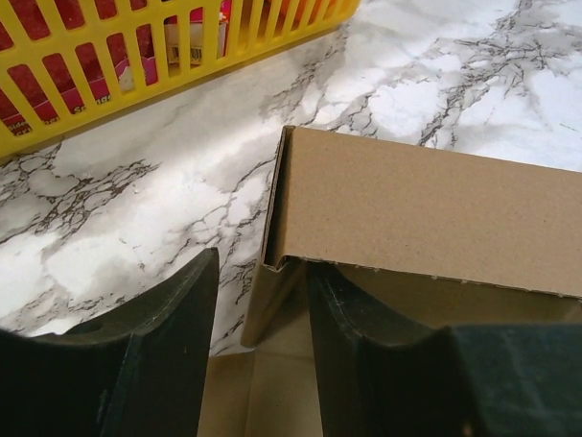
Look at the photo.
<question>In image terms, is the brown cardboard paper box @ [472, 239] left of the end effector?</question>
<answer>No.</answer>
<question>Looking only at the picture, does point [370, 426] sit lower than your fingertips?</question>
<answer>Yes.</answer>
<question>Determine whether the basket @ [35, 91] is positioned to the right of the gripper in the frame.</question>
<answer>No.</answer>
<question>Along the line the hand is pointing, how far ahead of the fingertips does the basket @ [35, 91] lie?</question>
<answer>About 79 mm.</answer>
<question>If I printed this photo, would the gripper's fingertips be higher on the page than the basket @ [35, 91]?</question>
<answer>No.</answer>
